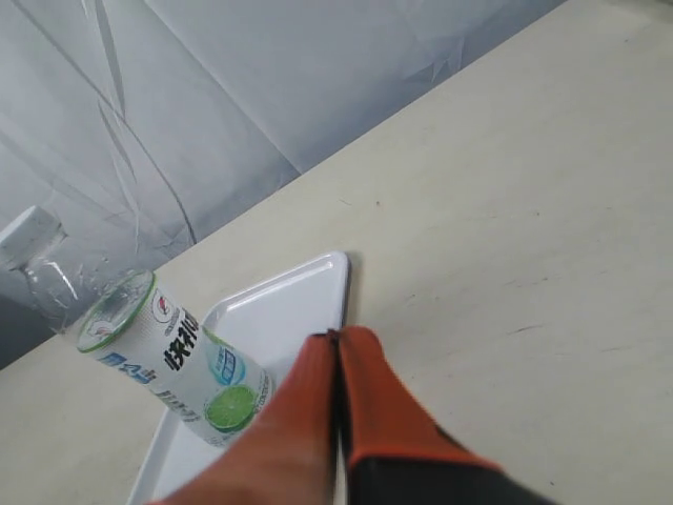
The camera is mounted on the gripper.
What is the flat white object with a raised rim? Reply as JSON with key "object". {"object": "tray"}
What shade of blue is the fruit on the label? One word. Green
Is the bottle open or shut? The bottle is shut, with its cap on.
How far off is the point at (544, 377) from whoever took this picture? 29.4 cm
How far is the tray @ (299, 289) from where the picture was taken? 51.2 cm
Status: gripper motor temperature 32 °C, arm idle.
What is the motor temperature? 32 °C
